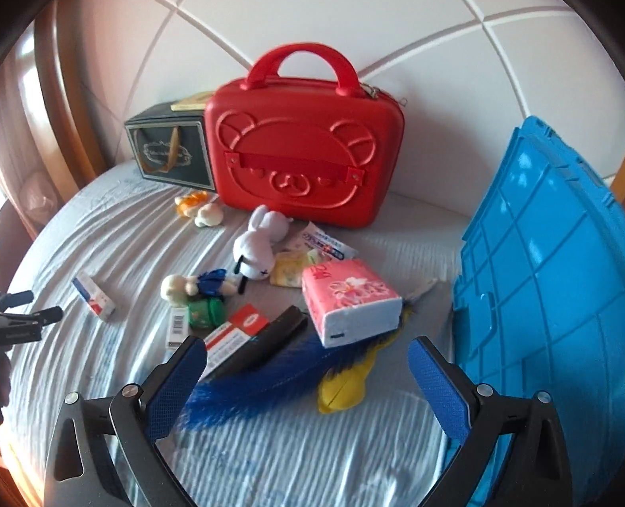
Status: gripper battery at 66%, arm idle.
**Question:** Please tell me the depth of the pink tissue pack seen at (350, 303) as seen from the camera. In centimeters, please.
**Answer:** ~23.5 cm

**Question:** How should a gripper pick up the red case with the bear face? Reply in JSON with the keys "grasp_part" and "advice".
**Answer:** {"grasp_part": "top handle", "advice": "Close the jaws around the handle and lift straight up slowly so the case does not swing."}

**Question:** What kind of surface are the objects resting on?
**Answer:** They are resting on a surface covered with wrinkled, shiny, pale grey-blue material.

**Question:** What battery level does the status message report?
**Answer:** 66%

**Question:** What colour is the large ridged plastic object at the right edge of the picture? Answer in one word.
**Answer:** Blue

